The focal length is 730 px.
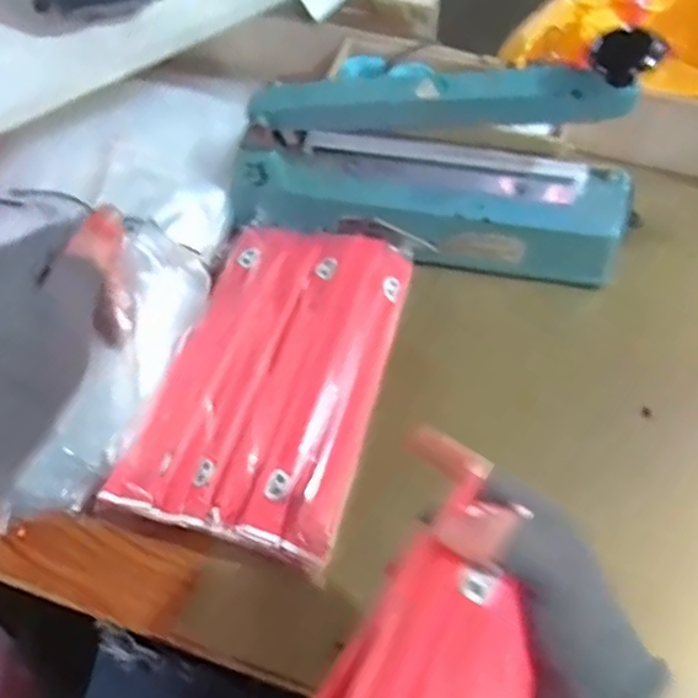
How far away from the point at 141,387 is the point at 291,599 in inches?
7.01

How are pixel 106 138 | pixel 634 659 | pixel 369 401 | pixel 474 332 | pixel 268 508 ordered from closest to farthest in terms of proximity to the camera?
1. pixel 634 659
2. pixel 268 508
3. pixel 369 401
4. pixel 106 138
5. pixel 474 332

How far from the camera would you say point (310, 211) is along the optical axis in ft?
1.922

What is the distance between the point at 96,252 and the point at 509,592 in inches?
9.16

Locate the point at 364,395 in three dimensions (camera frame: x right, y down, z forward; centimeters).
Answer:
(1.1, 3.3, 52.0)

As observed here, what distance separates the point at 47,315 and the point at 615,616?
275mm

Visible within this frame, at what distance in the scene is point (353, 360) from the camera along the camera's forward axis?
518mm

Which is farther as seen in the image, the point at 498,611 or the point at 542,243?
the point at 542,243

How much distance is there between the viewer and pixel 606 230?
0.549 meters

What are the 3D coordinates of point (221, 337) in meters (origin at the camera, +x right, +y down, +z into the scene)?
(-0.093, -0.009, 0.535)

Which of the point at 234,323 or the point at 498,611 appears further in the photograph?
the point at 234,323

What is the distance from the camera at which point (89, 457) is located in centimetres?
51.0

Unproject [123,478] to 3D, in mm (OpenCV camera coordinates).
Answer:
(-152, 88, 494)

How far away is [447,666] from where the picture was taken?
0.294 metres

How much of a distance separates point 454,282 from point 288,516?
0.295m

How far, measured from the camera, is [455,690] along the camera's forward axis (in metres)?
0.288

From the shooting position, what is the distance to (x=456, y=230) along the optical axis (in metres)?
0.570

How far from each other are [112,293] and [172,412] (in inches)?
7.42

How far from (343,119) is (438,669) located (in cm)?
39.3

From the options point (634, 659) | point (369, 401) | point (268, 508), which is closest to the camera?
point (634, 659)

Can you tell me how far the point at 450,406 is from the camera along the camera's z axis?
0.677 metres

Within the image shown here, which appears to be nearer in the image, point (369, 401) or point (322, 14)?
point (369, 401)

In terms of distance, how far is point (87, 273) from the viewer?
12.80 inches
